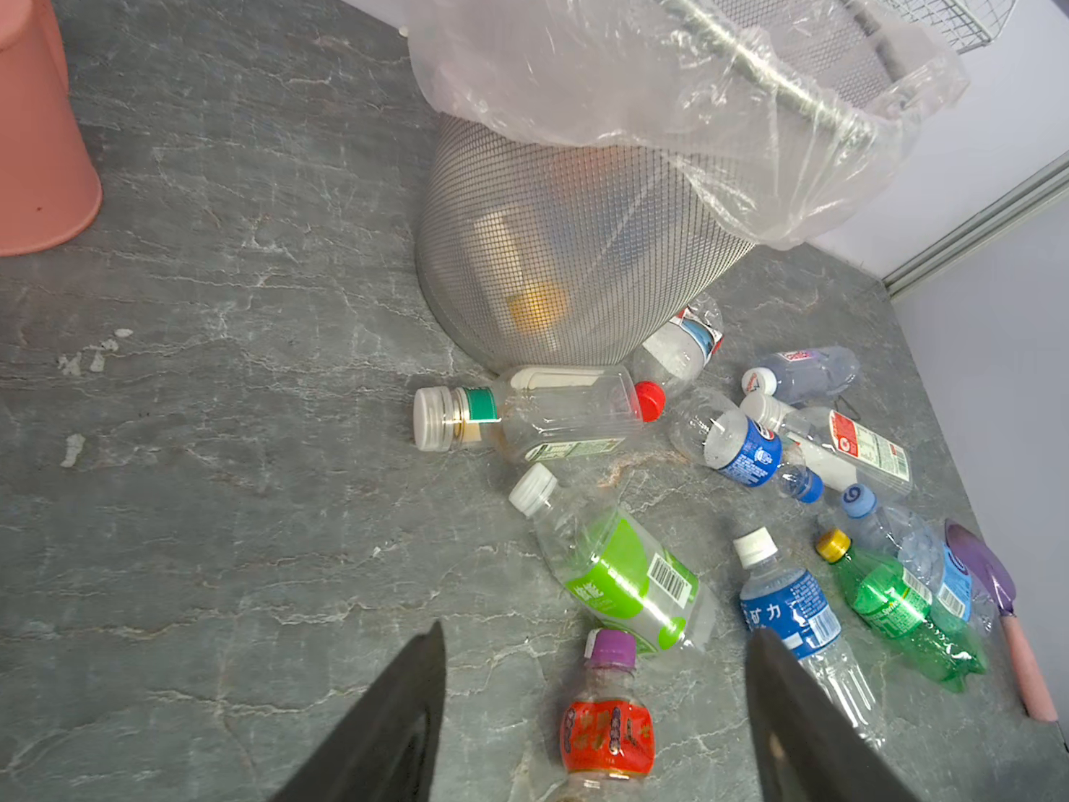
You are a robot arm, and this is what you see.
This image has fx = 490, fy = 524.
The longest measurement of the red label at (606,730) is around 5.5 centimetres.
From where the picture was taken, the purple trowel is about 55.6 centimetres away.
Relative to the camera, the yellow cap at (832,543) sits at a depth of 47.9 centimetres.
